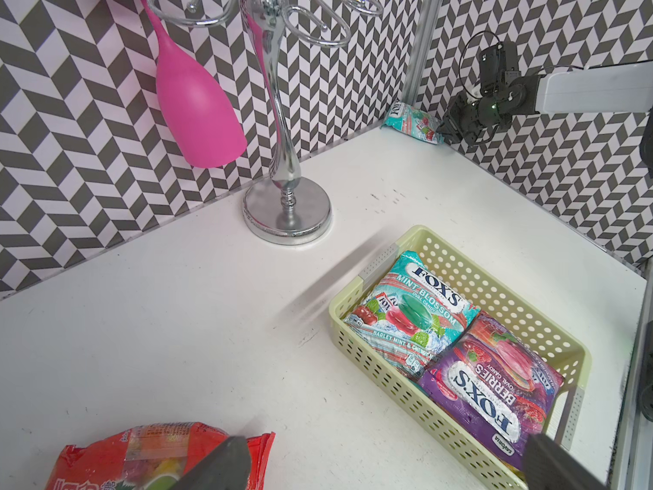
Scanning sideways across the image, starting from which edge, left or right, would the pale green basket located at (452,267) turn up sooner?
right
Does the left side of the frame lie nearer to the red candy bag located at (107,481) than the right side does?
yes
